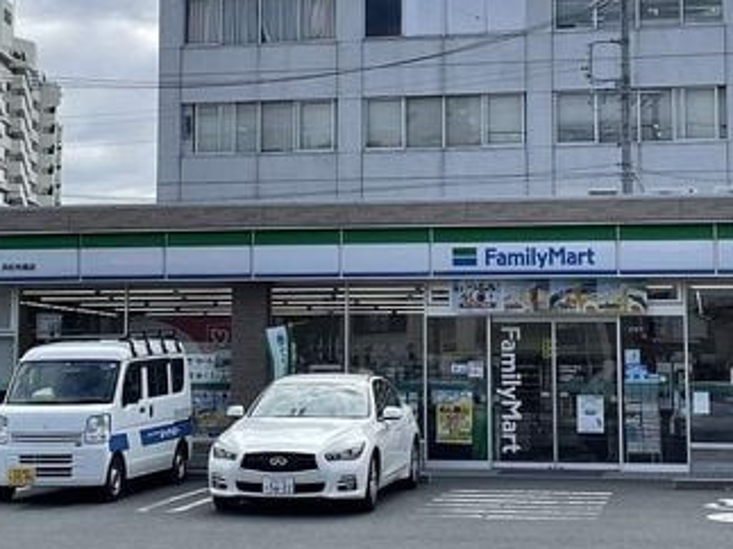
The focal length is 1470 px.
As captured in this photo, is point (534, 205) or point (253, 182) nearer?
point (534, 205)

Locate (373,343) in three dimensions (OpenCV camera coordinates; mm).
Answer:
(108, 1114, 23850)

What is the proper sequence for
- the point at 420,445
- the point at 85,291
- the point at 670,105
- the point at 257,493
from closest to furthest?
the point at 257,493 → the point at 420,445 → the point at 85,291 → the point at 670,105

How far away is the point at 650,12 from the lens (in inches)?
1707

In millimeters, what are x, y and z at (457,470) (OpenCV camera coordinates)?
(1402, 3031, 22993)

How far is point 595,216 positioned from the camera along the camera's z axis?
22913mm

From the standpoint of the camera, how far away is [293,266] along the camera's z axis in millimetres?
23646

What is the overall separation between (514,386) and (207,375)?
5061 mm

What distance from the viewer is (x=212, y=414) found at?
79.4ft

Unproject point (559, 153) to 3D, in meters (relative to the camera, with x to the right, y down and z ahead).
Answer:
(5.68, -3.58, 43.32)

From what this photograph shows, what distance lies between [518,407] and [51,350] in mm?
7575

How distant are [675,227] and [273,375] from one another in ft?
21.9

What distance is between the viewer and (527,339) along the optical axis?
23.2 m

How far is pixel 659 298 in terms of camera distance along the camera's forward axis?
22.9 m

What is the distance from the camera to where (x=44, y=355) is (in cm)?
1948

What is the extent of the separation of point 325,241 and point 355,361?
6.61 feet

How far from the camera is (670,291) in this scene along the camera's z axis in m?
22.9

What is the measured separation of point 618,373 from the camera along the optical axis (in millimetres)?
22954

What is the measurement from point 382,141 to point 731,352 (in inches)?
901

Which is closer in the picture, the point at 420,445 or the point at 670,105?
the point at 420,445

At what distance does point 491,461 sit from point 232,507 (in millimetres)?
6765

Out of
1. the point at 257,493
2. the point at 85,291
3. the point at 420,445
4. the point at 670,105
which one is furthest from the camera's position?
the point at 670,105

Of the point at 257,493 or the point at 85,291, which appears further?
the point at 85,291
